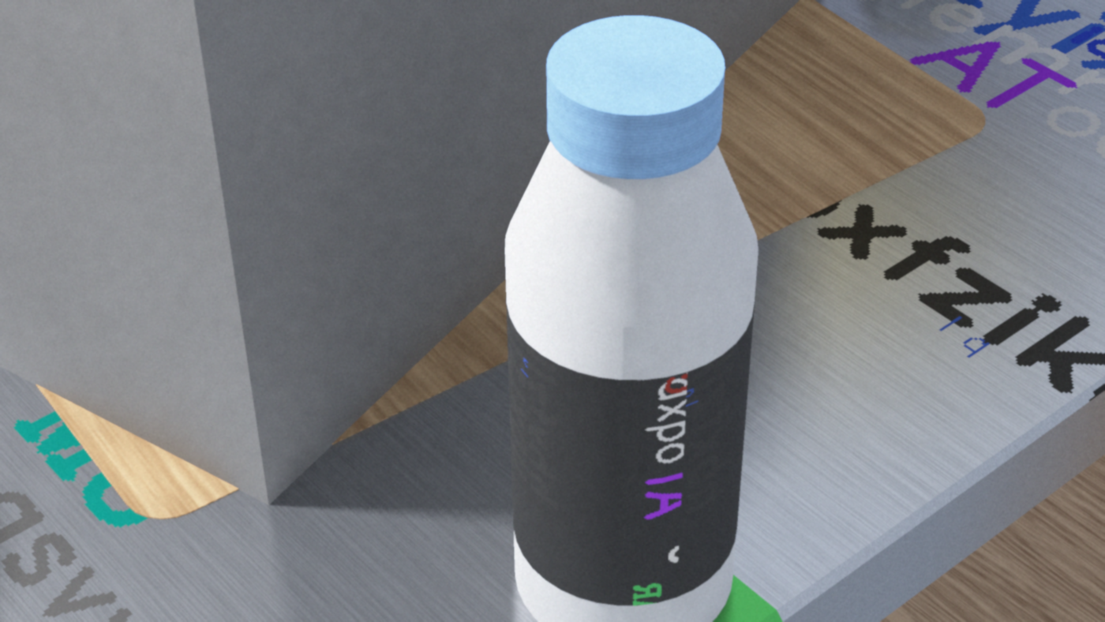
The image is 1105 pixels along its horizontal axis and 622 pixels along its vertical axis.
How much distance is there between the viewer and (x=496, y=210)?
0.468 metres

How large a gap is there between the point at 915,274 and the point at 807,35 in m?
0.109

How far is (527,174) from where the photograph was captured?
0.475 m

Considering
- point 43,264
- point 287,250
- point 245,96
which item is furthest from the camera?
point 43,264

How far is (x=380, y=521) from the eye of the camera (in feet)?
1.394

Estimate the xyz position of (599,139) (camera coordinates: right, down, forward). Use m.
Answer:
(0.008, -0.028, 0.324)

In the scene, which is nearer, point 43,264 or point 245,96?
point 245,96

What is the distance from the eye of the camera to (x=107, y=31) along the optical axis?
364mm

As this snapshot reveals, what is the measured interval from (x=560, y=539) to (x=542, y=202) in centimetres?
7.4

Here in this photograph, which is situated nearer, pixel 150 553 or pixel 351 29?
pixel 351 29

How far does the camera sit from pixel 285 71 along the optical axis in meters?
0.376

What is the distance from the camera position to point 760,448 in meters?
0.441

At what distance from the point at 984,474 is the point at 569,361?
131 millimetres

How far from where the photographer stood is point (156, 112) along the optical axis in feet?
1.214

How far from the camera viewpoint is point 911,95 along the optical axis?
21.41 inches

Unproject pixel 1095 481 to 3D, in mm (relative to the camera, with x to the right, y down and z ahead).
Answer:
(403, 127, 1462)

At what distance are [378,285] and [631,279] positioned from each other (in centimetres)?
11.1

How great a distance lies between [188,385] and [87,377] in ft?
0.117

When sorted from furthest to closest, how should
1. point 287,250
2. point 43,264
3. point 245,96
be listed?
point 43,264 > point 287,250 > point 245,96

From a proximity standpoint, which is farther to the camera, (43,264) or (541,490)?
(43,264)

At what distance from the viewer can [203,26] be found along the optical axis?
350 mm

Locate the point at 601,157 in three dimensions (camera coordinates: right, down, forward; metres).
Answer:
(0.008, -0.025, 0.327)

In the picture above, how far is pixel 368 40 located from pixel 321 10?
19mm
